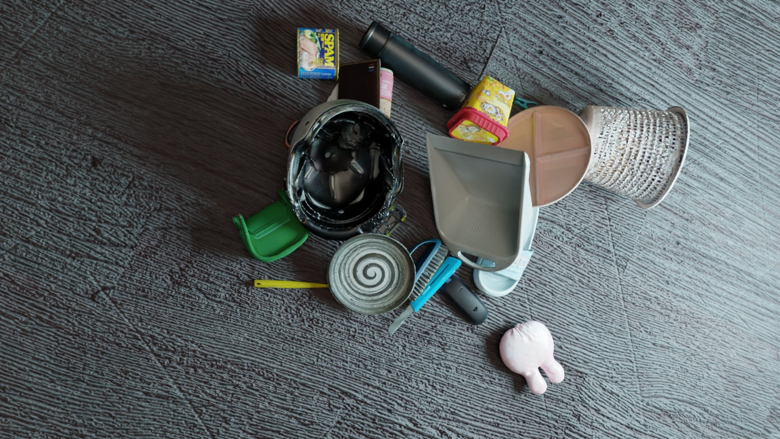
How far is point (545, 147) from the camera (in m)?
1.161
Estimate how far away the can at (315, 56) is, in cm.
114.1
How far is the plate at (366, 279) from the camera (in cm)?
112.7
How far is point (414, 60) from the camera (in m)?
1.141
